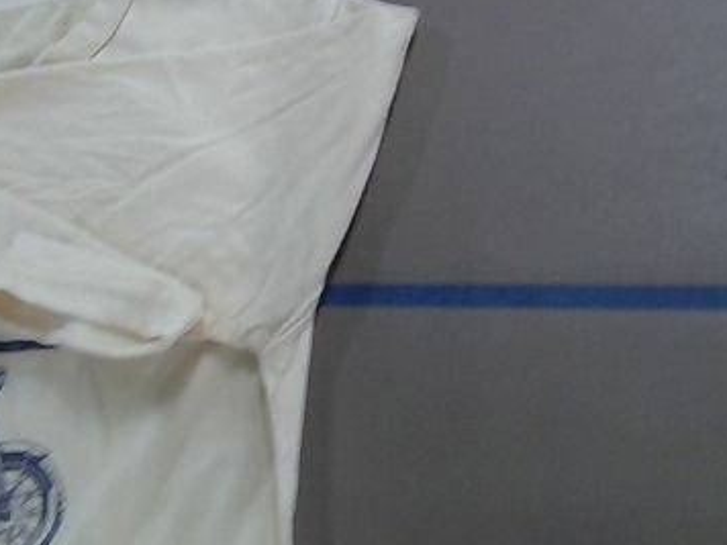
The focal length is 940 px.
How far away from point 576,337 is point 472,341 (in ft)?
0.127

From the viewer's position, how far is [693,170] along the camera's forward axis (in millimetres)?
370

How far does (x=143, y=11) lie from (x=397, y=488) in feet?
0.873

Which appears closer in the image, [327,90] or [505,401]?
[505,401]

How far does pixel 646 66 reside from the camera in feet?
1.293

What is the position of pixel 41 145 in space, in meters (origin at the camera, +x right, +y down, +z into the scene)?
(-0.151, -0.059, 0.444)

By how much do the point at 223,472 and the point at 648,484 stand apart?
0.511 feet

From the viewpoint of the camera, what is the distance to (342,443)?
35.4 cm

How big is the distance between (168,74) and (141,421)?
0.548ft

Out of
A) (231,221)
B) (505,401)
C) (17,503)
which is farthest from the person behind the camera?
(231,221)

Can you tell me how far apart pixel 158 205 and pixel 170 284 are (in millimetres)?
51

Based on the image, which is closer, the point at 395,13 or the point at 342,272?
the point at 342,272

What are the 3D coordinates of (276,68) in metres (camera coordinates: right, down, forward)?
(-0.039, -0.092, 0.430)

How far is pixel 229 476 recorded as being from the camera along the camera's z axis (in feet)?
1.171

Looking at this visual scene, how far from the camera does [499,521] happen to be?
0.331 meters

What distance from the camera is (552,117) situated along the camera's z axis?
39.3 cm

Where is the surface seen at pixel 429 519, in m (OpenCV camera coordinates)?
(0.024, 0.089, 0.336)

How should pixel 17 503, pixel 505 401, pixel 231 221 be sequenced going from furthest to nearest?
pixel 231 221 > pixel 17 503 > pixel 505 401

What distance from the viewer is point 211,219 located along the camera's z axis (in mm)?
406

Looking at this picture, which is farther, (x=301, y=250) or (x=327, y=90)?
(x=327, y=90)

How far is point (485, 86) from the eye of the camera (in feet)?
1.333

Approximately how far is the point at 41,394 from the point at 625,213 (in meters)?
0.247

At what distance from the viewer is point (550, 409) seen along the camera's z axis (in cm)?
34.4
